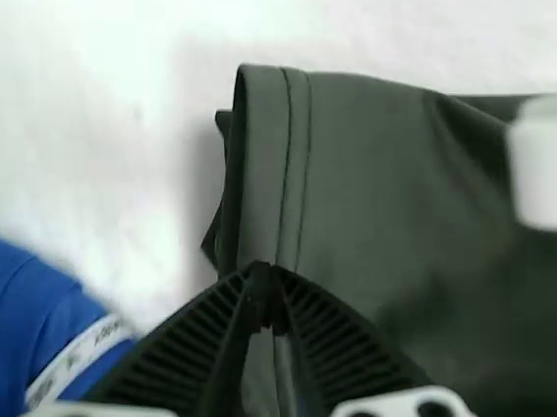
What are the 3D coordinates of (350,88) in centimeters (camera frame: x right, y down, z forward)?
(2.5, -4.1, 15.1)

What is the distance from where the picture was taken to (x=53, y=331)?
16.2 centimetres

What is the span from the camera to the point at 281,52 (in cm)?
15.7

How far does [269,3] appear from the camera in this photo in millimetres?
154

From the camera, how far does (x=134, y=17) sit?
158mm

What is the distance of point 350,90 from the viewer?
0.15m

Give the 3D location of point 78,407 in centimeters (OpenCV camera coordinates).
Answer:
(-3.3, 3.3, 7.5)

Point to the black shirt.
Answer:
[389, 218]

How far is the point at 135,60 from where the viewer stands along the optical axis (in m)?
0.16

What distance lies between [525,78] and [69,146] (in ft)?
0.55

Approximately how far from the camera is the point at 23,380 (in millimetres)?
163

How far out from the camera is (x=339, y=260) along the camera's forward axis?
0.532 feet

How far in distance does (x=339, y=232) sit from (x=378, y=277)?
2.4 centimetres

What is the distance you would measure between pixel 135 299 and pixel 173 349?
0.301 ft
